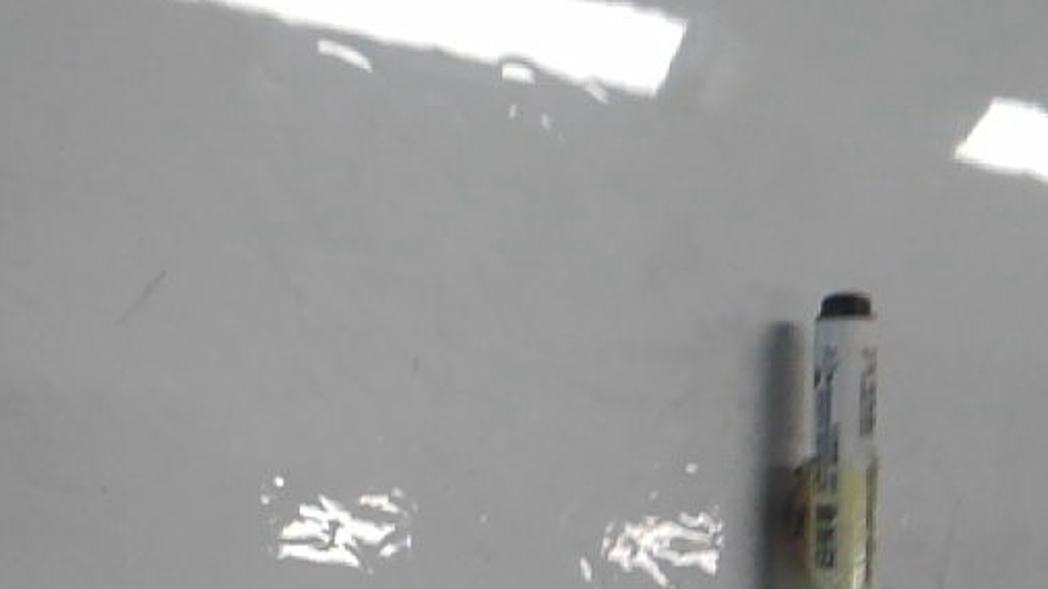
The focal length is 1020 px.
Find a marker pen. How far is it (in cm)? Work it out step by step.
Position in the image: (842, 468)
Edges: (809, 518), (873, 520)
Size in the image = sqrt((873 - 809)**2 + (520 - 518)**2) = 64 px
Actual size ~ 1.8 cm
Distance = focal length * actual size / size in the image = 1020 * 1.8 / 64 = 28.7 cm
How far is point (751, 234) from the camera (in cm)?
30.0
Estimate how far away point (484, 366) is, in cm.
27.1
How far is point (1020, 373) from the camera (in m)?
0.342
